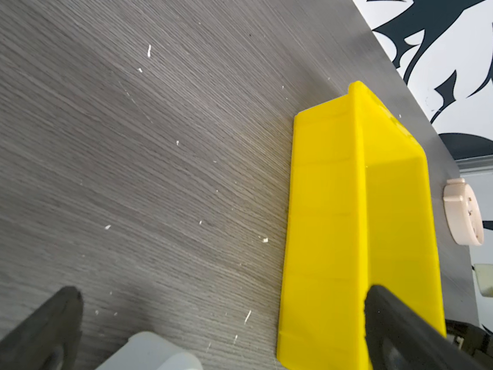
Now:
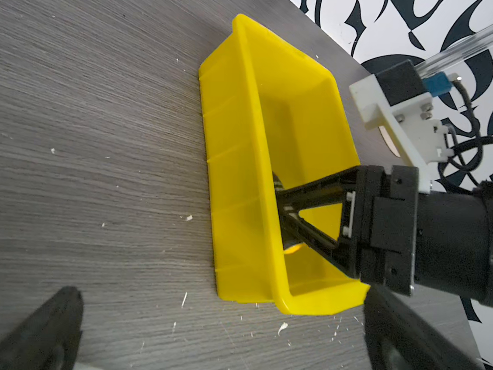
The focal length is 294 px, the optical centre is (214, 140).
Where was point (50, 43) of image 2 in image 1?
[193, 46]
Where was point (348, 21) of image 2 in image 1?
[438, 89]
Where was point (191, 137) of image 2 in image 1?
[281, 164]
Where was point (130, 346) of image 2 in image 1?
[200, 342]
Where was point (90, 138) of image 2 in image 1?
[205, 140]
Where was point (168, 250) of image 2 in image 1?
[244, 264]
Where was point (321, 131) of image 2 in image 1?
[401, 197]
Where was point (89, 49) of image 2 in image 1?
[219, 59]
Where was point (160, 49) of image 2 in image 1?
[271, 73]
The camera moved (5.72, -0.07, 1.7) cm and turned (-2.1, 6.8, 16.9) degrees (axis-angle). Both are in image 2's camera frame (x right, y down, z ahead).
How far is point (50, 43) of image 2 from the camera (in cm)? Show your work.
Same point in image 1: (193, 46)
Lens distortion: small, but non-square pixels can throw off triangulation
Depth ≈ 22.7 cm
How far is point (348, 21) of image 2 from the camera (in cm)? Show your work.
Same point in image 1: (438, 89)
Lens distortion: small, but non-square pixels can throw off triangulation
Depth ≈ 72.4 cm
